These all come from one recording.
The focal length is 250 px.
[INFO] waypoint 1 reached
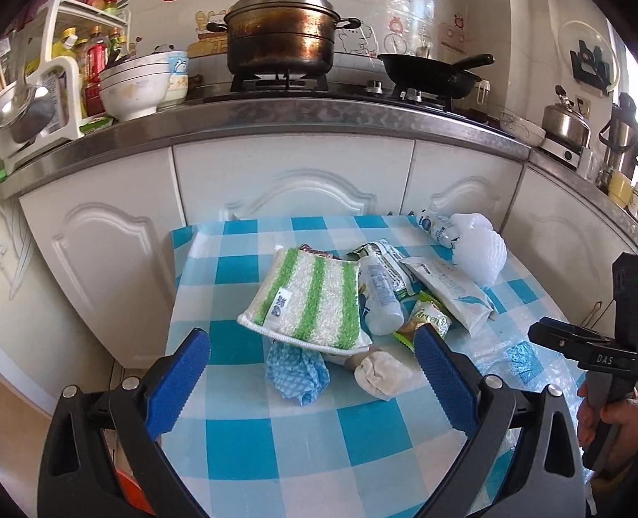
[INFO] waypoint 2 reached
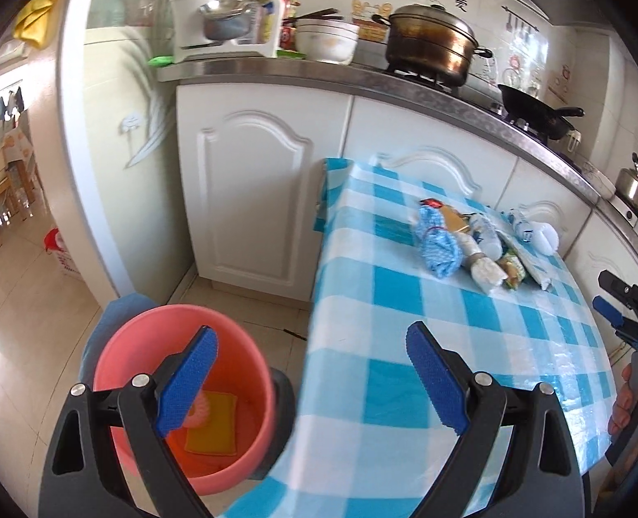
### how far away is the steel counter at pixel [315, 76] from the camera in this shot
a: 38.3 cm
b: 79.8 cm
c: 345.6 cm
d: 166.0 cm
a

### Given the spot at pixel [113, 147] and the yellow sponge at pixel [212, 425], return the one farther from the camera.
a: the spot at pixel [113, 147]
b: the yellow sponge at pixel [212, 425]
a

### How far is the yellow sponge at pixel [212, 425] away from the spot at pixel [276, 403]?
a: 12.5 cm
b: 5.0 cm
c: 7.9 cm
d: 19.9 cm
d

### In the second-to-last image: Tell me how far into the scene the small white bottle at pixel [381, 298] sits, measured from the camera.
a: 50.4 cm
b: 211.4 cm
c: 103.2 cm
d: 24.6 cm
d

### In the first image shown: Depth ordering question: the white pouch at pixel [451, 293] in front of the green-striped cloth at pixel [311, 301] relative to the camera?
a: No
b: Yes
a

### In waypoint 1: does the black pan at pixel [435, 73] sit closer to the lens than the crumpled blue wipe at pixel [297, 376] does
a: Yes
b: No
b

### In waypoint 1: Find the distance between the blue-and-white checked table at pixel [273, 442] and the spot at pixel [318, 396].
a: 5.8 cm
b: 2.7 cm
a

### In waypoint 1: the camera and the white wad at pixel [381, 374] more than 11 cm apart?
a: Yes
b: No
a

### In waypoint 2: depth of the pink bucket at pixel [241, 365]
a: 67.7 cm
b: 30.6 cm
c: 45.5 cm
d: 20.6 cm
b

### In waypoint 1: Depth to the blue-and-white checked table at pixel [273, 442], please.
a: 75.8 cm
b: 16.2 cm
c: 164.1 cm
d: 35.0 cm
b

